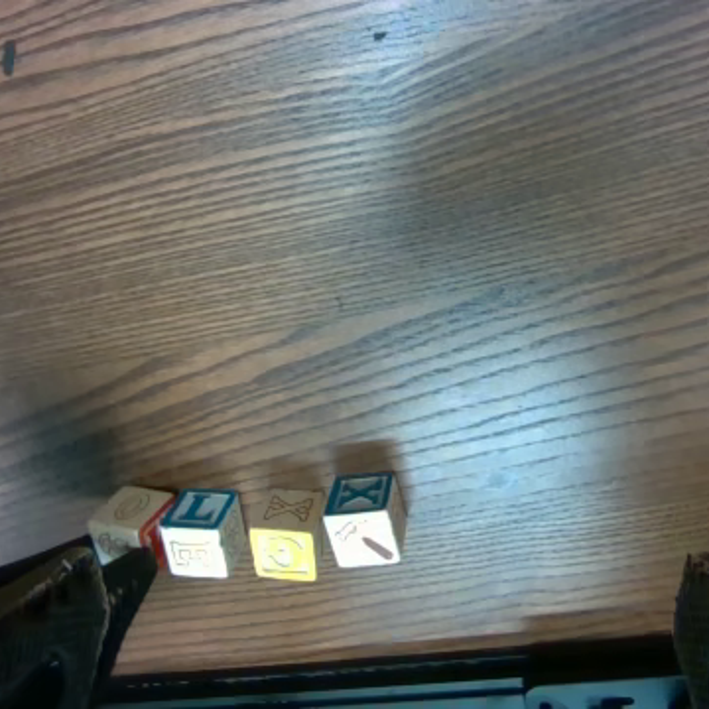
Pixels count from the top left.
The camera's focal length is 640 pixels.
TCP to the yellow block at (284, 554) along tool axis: 16 centimetres
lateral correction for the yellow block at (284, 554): Left
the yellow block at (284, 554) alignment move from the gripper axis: 5 centimetres left and 14 centimetres down
